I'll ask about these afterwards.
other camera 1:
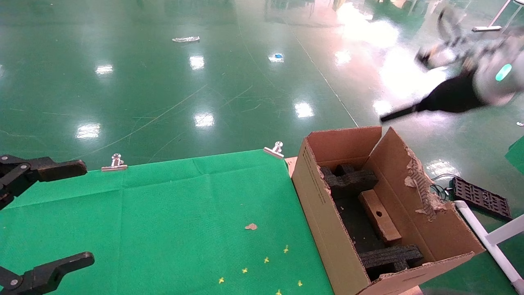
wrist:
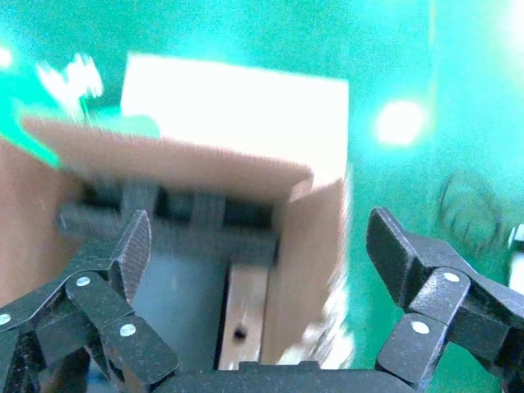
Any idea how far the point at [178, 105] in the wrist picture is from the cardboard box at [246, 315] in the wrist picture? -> about 0.284 metres
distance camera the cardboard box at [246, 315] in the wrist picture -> about 0.449 metres
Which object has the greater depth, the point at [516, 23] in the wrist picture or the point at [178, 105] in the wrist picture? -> the point at [516, 23] in the wrist picture
